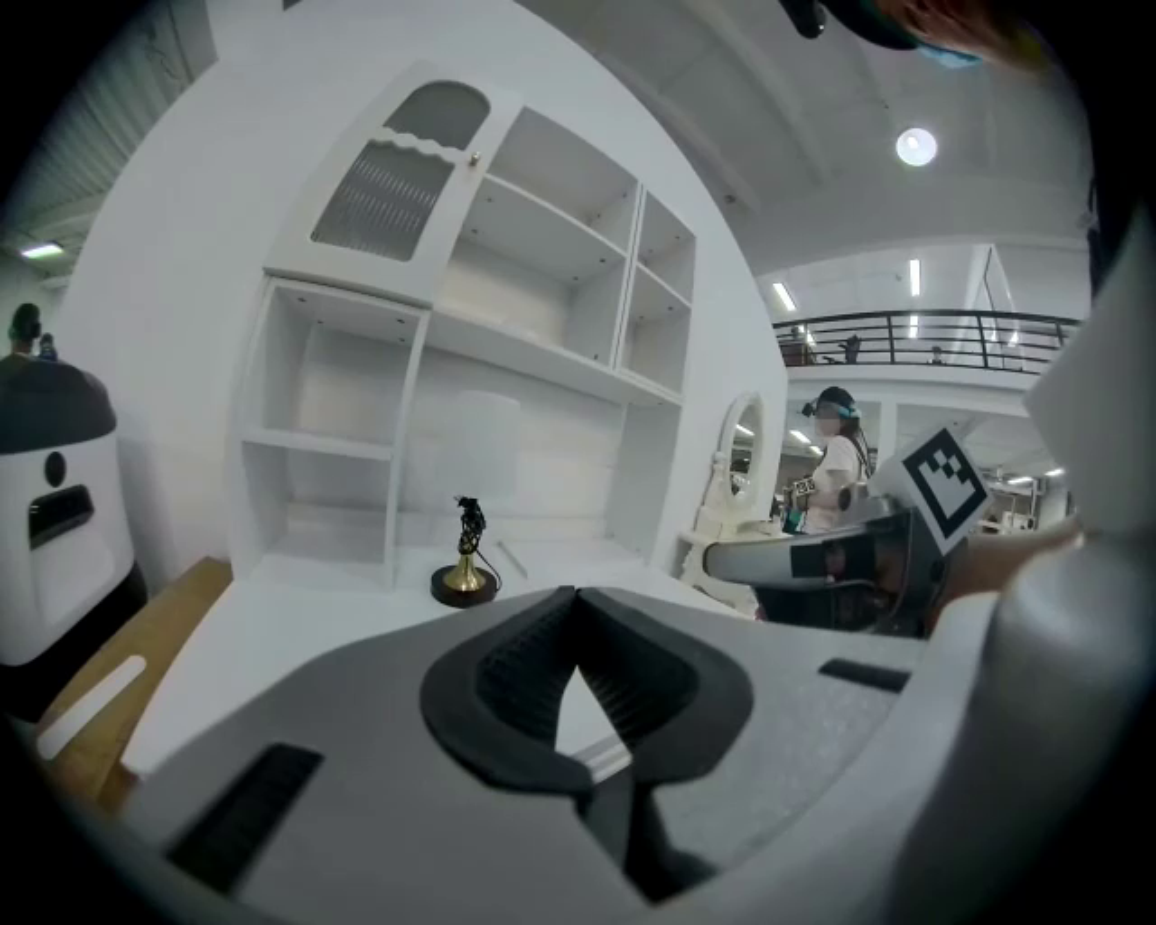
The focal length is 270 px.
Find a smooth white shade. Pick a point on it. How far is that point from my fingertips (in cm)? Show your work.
Where the fingertips would meet: at (596, 585), depth: about 11.0 cm
Smooth white shade: at (483, 432), depth: about 42.5 cm
Forward = object depth - fingertip depth = 42.5 - 11.0 = 31.5 cm
Right of the fingertips: about -16.1 cm
Down from the fingertips: about -9.9 cm
Total distance = sqrt(forward^2 + right^2 + down^2) = sqrt(31.5^2 + (-16.1)^2 + (-9.9)^2) = 36.7 cm
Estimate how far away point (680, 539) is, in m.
1.317
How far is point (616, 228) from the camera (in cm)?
63.9
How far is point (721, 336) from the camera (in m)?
1.333
